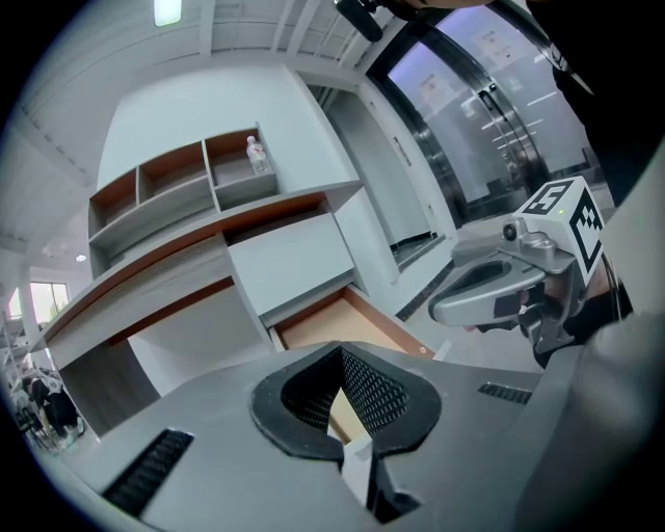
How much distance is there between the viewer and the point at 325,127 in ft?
2.74

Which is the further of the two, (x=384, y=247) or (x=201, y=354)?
(x=384, y=247)

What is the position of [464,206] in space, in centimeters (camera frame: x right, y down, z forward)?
(138.5, -64.0, 136.5)

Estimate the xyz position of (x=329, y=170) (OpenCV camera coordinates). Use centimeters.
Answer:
(-3.8, -54.4, 82.6)

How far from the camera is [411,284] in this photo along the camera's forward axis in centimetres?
101.3

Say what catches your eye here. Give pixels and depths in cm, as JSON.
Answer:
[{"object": "open drawer", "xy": [339, 323], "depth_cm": 32.7}, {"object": "bottle", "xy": [255, 155], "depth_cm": 51.5}]

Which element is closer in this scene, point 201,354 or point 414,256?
point 201,354

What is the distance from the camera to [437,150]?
1.30m

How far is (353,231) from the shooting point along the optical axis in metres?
0.85

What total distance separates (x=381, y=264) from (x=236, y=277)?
80.8 centimetres

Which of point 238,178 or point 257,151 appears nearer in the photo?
point 257,151

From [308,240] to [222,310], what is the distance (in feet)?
1.54

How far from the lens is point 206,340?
1.474ft

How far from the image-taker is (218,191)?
1.521 feet

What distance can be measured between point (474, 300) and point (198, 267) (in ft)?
1.13

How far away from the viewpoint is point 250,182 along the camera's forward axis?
520 mm

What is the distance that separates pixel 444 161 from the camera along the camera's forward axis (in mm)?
1320

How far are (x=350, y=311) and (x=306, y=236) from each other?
7.47 inches
